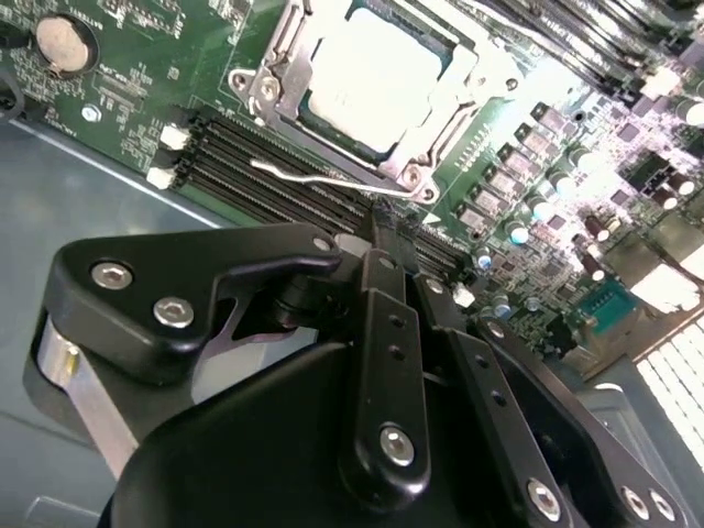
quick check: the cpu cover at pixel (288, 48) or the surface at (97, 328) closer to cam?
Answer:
The surface at (97, 328)
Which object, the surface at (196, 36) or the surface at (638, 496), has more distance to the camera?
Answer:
The surface at (196, 36)
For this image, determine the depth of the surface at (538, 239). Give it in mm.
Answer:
Roughly 207 mm
